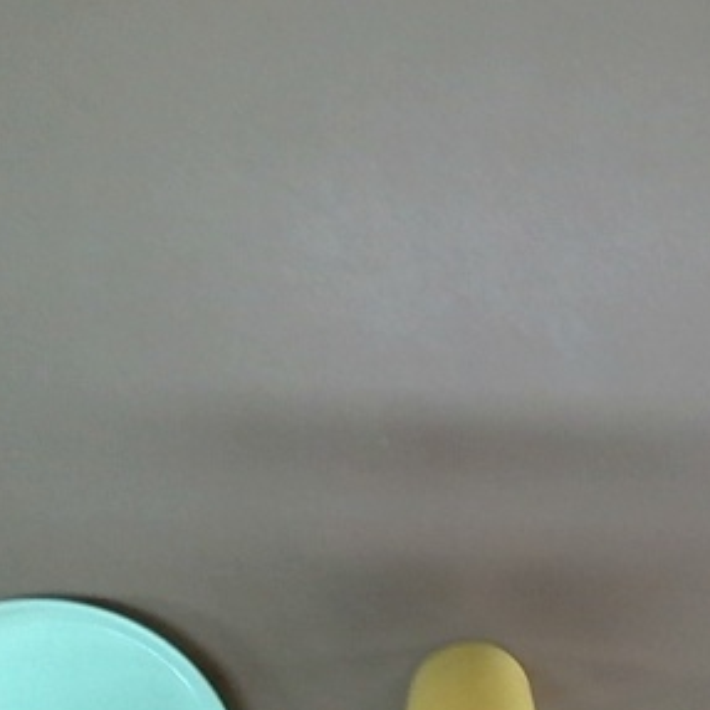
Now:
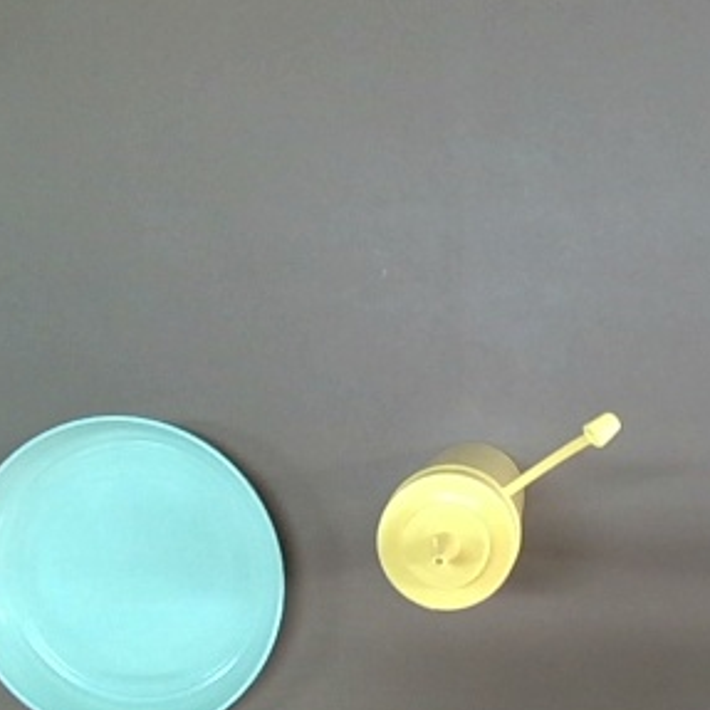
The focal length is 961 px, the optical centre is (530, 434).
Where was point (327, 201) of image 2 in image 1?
[321, 352]
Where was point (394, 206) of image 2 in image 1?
[401, 364]
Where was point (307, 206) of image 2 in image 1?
[297, 356]
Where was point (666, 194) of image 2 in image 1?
out of view
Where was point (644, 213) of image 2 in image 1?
[690, 396]
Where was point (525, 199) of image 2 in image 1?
[555, 368]
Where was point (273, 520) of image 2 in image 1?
out of view
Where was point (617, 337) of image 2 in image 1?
[648, 533]
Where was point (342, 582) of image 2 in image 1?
out of view
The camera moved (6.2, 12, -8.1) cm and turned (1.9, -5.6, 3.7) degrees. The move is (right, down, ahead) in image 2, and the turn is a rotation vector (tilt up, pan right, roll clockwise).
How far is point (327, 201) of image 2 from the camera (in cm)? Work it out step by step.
Same point in image 1: (321, 352)
Lens distortion: small
Corrected for the turn = (321, 352) rotated by (-1.9, 5.6, -3.7) degrees = (414, 395)
Disparity in y = 395 - 201 = 194 px
Pixels from centre = 395 - 434 = -39 px
Depth = (focal length * move down - pixels from centre * move ahead) / disparity = (961 * 12 - (-39) * (-8.1)) / 194 = (11532 - 315.9) / 194 = 11216.1 / 194 = 57.8 cm
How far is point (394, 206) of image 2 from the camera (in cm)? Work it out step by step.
Same point in image 1: (401, 364)
Lens distortion: small
Corrected for the turn = (401, 364) rotated by (-1.9, 5.6, -3.7) degrees = (493, 402)
Disparity in y = 402 - 206 = 196 px
Pixels from centre = 402 - 434 = -32 px
Depth = (focal length * move down - pixels from centre * move ahead) / disparity = (961 * 12 - (-32) * (-8.1)) / 196 = (11532 - 259.2) / 196 = 11272.8 / 196 = 57.5 cm
